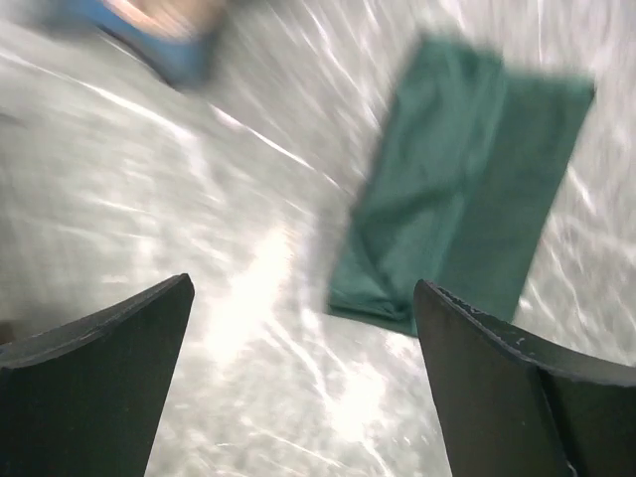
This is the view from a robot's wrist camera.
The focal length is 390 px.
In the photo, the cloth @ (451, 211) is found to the right of the gripper.
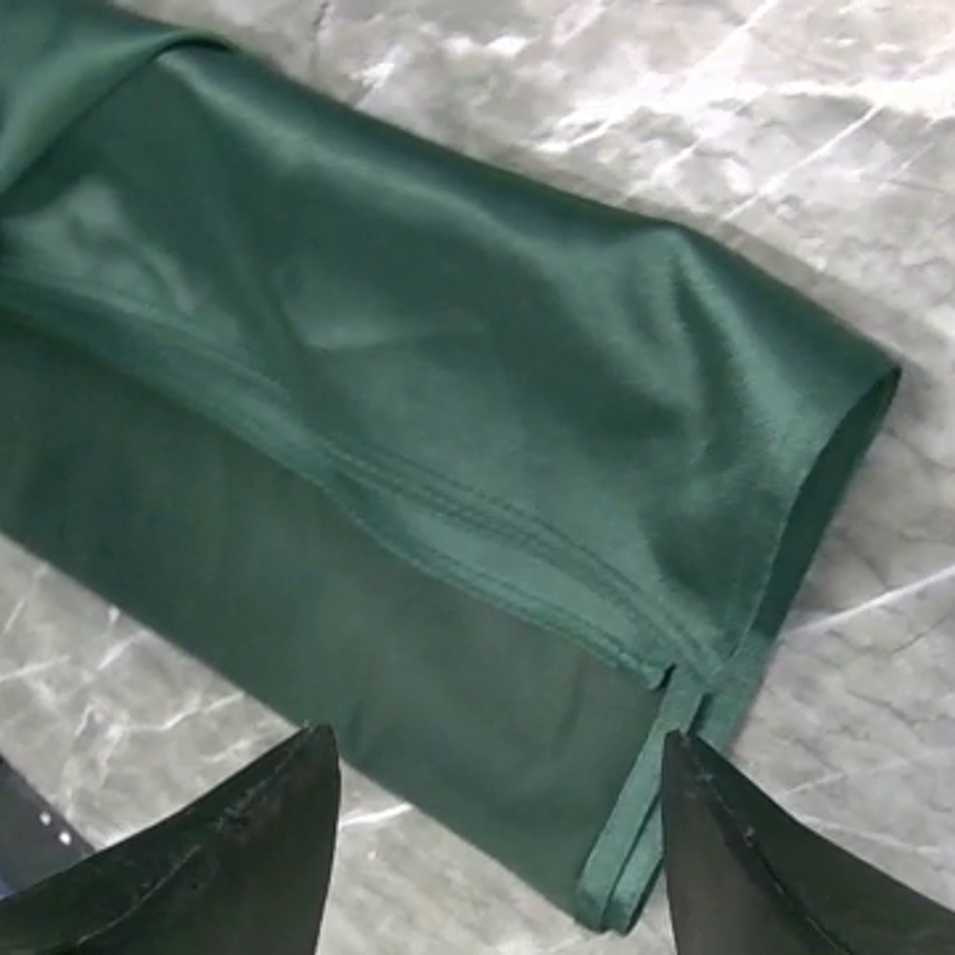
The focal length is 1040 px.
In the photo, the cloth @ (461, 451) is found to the left of the gripper.
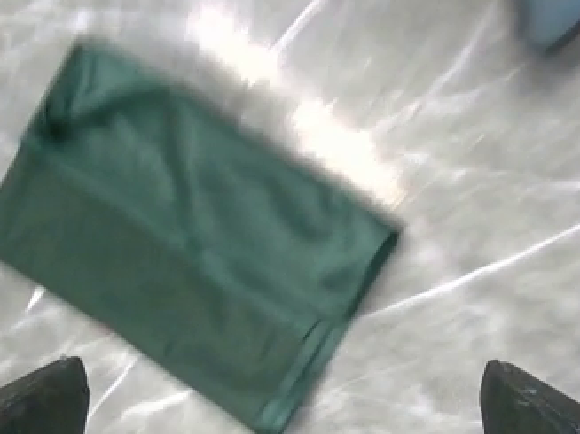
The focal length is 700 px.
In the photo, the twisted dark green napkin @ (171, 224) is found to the left of the gripper.
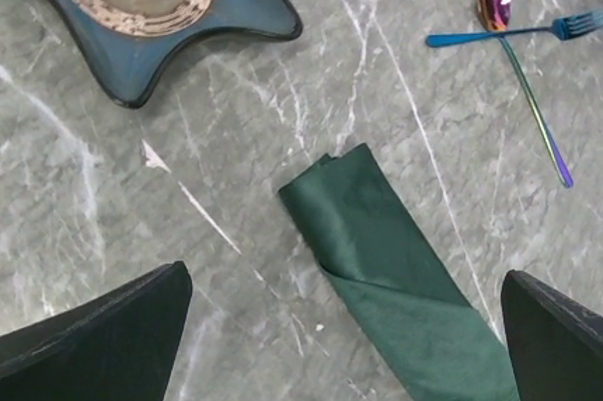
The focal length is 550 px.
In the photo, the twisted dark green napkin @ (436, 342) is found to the right of the gripper.
